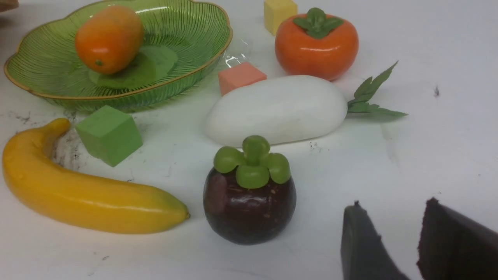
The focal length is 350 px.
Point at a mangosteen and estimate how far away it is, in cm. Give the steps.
Pixel: (249, 188)
Endpoints: (236, 149), (261, 243)
Span in the image = sqrt((261 - 236)^2 + (243 - 149)^2) = 97 px
Real span ≈ 6.3 cm
Depth = focal length * real span / span in the image = 350 * 6.3 / 97 = 22.7 cm
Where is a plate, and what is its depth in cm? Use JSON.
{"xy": [189, 33], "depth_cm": 47.2}
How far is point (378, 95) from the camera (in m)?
0.369
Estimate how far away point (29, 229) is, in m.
0.269
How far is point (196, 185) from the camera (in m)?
0.292
